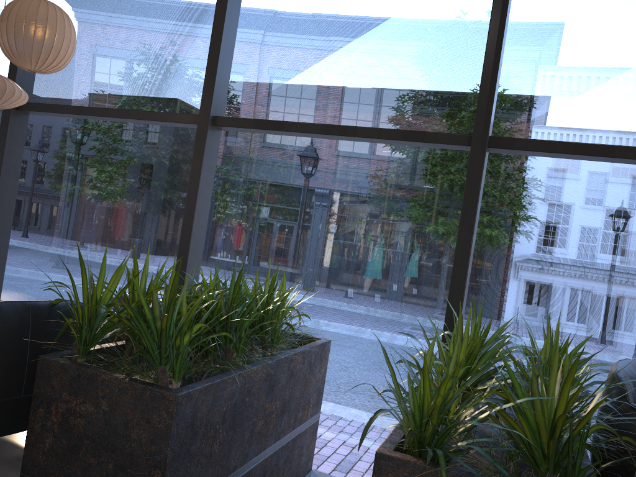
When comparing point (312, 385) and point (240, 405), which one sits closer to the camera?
point (240, 405)

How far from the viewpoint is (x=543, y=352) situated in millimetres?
2682

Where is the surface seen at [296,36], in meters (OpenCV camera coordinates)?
(-0.16, -1.55, 4.23)

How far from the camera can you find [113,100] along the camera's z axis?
481 cm

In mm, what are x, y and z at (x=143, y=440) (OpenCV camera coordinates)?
(-670, 778, 2119)

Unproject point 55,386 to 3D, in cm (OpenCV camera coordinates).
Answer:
(-109, 61, 228)

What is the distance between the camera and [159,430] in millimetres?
2099

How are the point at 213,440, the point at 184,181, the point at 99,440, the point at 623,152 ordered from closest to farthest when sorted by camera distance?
the point at 99,440 → the point at 213,440 → the point at 623,152 → the point at 184,181

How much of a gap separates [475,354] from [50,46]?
315 cm

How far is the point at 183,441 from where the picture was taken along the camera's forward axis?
2165 mm

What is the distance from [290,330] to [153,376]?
133 cm

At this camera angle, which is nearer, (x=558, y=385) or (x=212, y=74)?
(x=558, y=385)

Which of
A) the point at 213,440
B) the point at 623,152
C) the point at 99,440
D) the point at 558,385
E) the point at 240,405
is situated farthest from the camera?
the point at 623,152

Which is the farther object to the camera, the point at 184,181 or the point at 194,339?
the point at 184,181

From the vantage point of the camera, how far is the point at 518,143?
350 cm

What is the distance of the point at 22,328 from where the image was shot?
2.38 meters

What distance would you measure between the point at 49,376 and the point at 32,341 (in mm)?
222

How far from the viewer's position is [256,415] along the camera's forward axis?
2.79 m

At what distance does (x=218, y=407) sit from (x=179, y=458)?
0.29 metres

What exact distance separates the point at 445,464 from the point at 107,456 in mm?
1329

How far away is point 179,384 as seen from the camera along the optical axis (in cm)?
219

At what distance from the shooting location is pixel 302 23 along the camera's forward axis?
4.22 metres

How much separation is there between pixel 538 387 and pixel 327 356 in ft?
6.36
